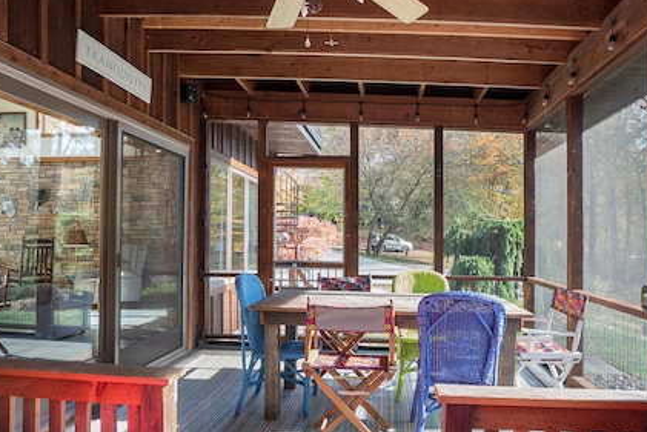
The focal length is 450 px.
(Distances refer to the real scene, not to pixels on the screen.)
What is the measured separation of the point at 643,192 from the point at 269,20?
2606 mm

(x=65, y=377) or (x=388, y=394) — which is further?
(x=388, y=394)

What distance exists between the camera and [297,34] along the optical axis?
13.6ft

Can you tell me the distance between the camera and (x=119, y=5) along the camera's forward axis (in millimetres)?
3561

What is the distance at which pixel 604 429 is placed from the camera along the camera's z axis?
1319 mm

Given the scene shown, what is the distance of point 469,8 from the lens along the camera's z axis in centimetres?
319

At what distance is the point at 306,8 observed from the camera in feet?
7.82

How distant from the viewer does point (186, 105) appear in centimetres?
506

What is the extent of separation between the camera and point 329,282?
415 cm

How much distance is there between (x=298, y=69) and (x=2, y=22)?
251 centimetres

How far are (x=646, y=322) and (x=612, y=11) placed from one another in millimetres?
2152

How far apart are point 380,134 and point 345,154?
489mm

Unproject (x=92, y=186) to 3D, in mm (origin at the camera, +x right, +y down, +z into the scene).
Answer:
(-1716, -213, 3617)

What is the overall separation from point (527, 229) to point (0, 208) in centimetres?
463

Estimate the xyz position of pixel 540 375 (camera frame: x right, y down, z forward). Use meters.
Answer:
(1.83, 1.35, 3.58)

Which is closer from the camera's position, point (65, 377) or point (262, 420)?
point (65, 377)

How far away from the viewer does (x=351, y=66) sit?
4.59 m

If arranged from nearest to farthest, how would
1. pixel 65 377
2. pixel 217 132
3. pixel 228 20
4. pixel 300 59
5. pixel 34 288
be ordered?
pixel 65 377 → pixel 34 288 → pixel 228 20 → pixel 300 59 → pixel 217 132

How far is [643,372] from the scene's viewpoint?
8.93 feet

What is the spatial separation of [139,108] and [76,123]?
767mm

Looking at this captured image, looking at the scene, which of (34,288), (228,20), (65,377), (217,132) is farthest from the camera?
(217,132)

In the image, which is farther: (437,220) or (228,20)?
(437,220)

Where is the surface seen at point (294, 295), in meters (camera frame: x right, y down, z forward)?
(-0.22, 0.64, 3.63)
